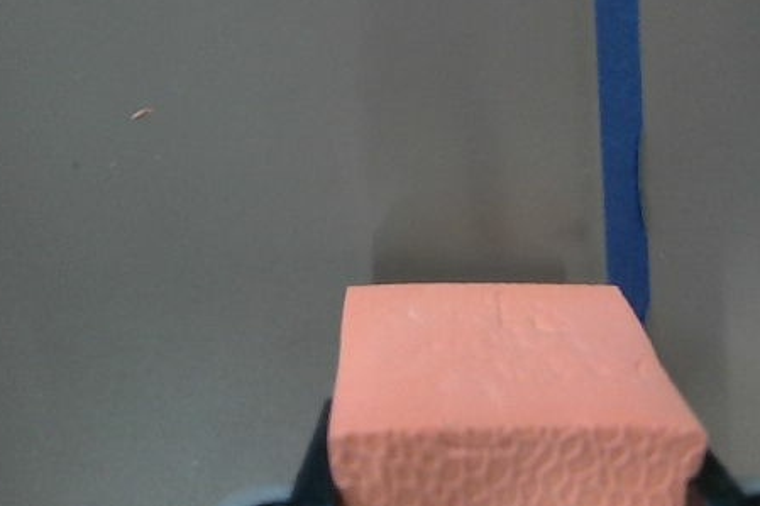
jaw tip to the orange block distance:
4.7 cm.
